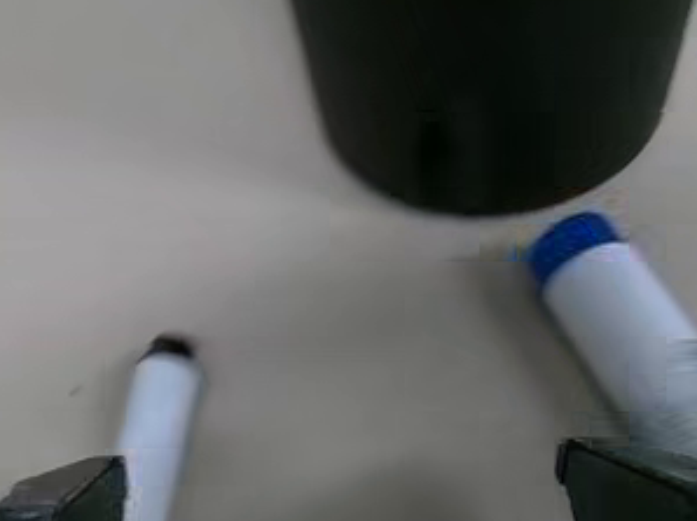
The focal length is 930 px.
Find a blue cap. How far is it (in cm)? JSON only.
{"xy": [585, 232], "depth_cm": 13.3}
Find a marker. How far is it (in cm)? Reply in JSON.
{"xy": [169, 374], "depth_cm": 13.7}
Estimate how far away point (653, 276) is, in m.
0.128
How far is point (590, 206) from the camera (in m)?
0.144
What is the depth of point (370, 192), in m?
0.158
